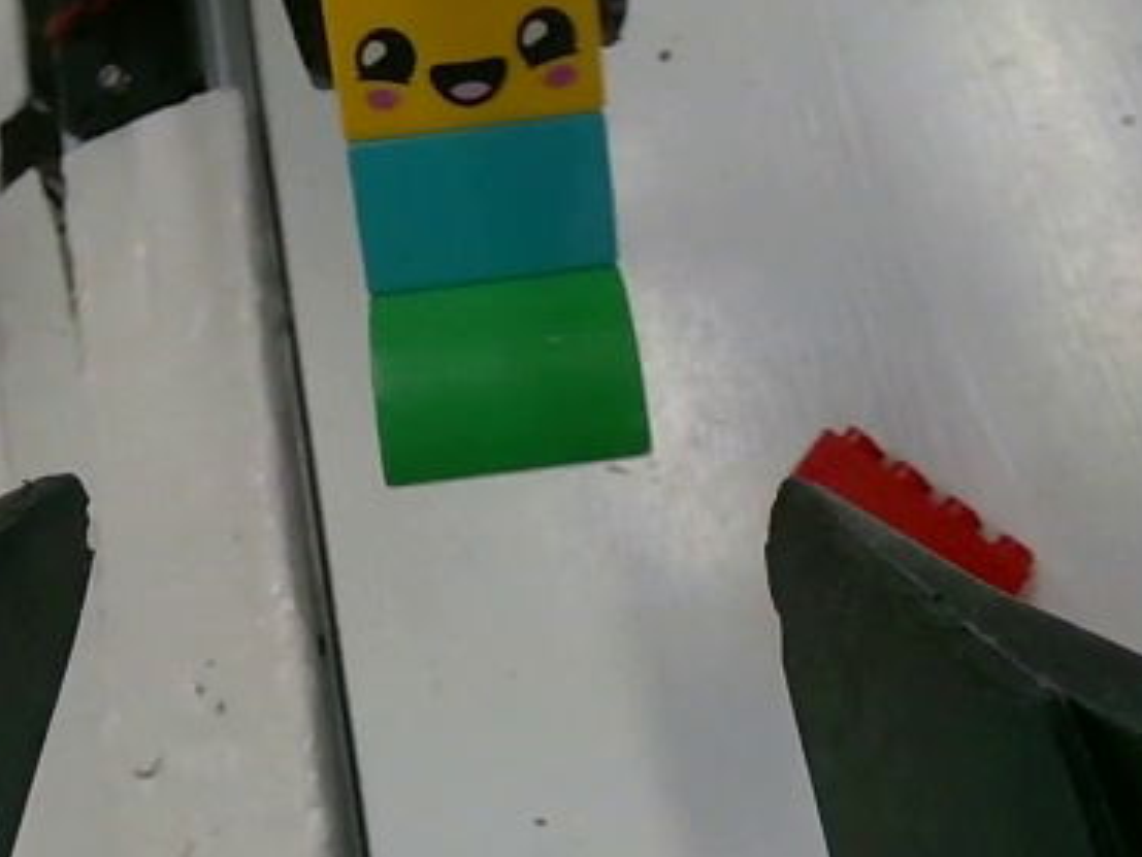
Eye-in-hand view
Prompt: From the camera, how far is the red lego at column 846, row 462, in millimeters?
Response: 325 millimeters.

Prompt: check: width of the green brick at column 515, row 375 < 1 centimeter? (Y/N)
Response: N.

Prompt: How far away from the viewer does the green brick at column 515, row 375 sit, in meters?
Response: 0.142 meters.

